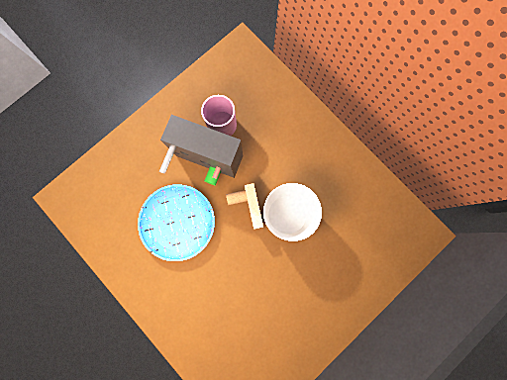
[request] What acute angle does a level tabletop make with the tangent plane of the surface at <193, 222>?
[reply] 0 degrees.
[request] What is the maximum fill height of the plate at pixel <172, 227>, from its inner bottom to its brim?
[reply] 2 cm.
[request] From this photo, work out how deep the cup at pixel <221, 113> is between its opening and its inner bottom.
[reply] 9 cm.
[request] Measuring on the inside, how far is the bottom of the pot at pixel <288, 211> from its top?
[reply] 11 cm.
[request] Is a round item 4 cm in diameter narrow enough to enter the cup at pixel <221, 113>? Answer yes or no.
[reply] Yes.
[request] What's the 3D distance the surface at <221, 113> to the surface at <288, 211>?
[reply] 31 cm.
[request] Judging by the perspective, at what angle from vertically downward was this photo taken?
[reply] 8 degrees.
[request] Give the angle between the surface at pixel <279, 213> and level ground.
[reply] 0 degrees.
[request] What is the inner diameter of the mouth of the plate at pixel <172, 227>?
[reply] 18 cm.
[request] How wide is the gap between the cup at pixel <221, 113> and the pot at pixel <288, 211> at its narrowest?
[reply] 19 cm.
